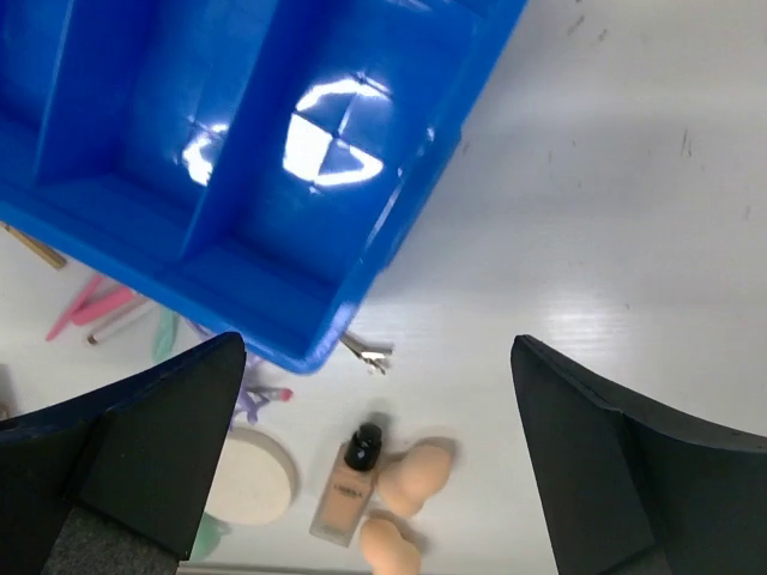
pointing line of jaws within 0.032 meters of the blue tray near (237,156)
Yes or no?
No
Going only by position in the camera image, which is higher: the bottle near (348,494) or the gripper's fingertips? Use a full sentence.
In the camera image, the gripper's fingertips appear higher than the bottle near (348,494).
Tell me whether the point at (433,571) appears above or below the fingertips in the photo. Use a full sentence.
The point at (433,571) appears below the fingertips in the photo.
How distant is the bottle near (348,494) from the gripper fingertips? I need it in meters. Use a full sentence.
The Euclidean distance from the gripper fingertips to the bottle near (348,494) is 0.220 meters.
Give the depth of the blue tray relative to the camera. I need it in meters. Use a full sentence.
The scene depth at the blue tray is 0.241 meters.
